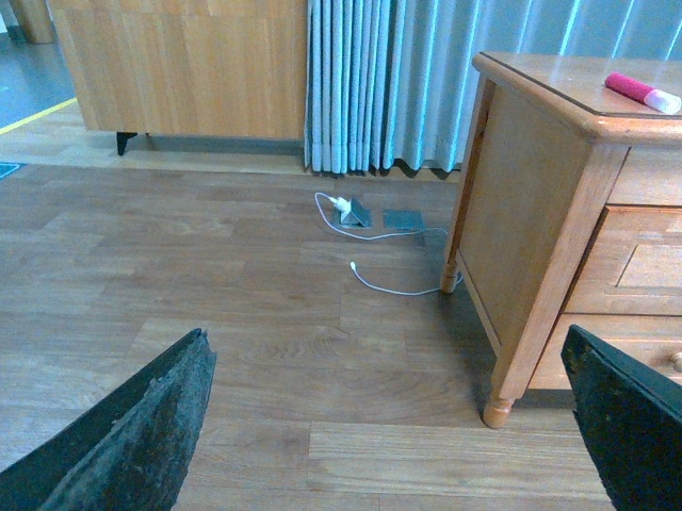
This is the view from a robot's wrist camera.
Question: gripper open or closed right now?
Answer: It's open, with the two dark fingers wide apart.

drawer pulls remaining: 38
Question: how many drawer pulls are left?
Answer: 38 drawer pulls

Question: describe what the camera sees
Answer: A wood-look floor with a thin white cable on it, a wooden cabinet with drawers on the right, a light blue curtain and a wooden panel at the back, and two dark gripper fingers in the foreground.

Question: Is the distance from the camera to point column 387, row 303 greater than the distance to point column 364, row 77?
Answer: Nope

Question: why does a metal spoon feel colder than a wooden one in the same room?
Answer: Metal conducts heat away from your hand faster than wood does.

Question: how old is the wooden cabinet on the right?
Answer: I can't tell its age from a photo.

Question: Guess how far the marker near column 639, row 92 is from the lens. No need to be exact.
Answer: 0.44 m

